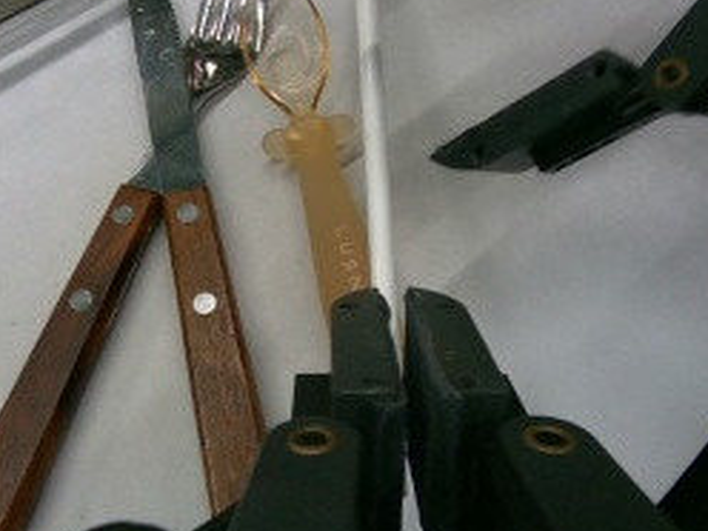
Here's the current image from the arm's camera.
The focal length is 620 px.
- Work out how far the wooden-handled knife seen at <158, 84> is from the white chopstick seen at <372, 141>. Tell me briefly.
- Looks like 6.9 centimeters.
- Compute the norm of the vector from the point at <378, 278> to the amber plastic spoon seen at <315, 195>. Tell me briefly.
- Close to 3.0 centimeters.
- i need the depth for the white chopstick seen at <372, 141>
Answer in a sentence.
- I'd say 18.2 centimeters.
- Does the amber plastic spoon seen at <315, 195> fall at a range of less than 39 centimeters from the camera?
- Yes.
